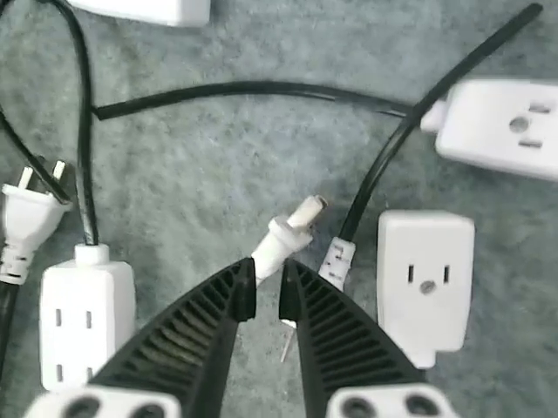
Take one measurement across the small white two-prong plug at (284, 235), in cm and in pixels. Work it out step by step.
True size ≈ 1.7 cm
Endpoints: (271, 220), (299, 251)
Size in pixels = sqrt((299 - 271)^2 + (251 - 220)^2) = 42 px
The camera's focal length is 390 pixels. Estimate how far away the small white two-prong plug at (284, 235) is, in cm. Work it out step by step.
Distance = focal length * true size / size in pixels = 390 * 1.7 / 42 = 15.8 cm
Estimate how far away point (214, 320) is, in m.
0.099
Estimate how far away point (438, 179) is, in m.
0.164
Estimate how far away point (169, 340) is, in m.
0.092
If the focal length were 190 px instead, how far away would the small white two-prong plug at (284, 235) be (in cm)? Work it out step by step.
Distance = focal length * true size / size in pixels = 190 * 1.7 / 42 = 7.7 cm
